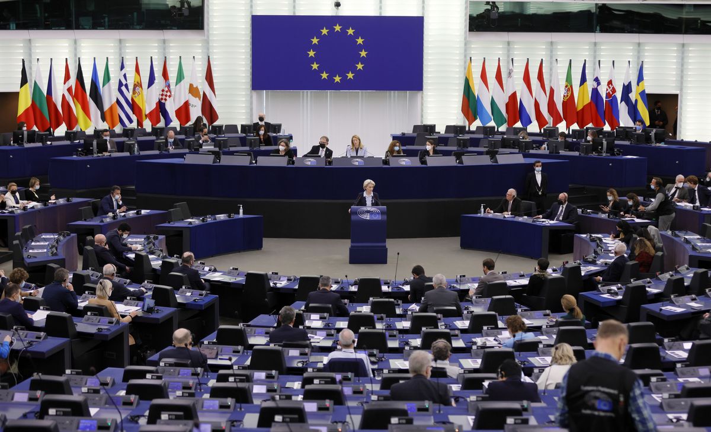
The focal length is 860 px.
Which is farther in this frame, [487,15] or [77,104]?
[487,15]

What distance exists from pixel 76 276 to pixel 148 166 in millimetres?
8408

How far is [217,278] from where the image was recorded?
14.5 metres

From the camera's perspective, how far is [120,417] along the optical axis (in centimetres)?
739

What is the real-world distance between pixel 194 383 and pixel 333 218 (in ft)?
41.7

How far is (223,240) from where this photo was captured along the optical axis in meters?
19.2

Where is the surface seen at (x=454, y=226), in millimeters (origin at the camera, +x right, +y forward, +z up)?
(2495, 21641, -268)

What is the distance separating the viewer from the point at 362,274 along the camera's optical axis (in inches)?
686

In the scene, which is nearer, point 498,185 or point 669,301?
point 669,301

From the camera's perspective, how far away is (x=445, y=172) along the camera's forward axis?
840 inches

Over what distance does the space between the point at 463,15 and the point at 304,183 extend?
15419mm

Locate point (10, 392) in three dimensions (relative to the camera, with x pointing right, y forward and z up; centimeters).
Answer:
(-318, 794, -162)

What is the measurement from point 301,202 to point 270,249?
166 cm

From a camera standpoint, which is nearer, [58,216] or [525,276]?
[525,276]

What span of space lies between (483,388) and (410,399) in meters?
0.91

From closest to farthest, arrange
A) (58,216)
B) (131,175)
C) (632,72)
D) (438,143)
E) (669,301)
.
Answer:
(669,301), (58,216), (131,175), (438,143), (632,72)

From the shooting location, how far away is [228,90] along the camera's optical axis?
1324 inches

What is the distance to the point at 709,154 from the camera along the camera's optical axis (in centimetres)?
2969

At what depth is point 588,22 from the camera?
3397cm

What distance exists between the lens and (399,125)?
3406 cm

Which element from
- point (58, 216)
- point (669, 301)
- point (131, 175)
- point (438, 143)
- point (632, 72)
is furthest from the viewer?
point (632, 72)

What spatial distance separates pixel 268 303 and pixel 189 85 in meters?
17.8

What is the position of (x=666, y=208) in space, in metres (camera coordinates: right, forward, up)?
(6.70, 18.53, 0.15)
